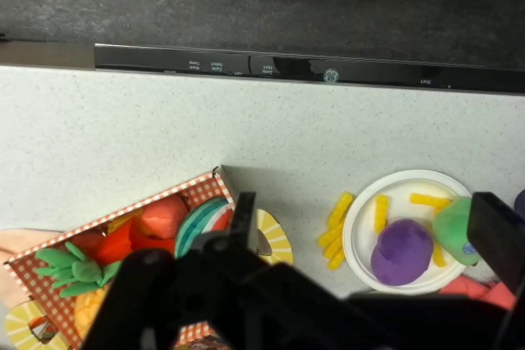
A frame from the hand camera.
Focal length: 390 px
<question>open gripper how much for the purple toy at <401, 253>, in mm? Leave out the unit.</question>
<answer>63</answer>
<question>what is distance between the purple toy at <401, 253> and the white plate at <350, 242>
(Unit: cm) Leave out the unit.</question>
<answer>6.8</answer>
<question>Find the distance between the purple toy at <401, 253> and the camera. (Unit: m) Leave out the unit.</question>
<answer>0.458</answer>
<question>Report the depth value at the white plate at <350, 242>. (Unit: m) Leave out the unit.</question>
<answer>0.503</answer>
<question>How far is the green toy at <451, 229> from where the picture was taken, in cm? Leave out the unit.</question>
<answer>45.7</answer>
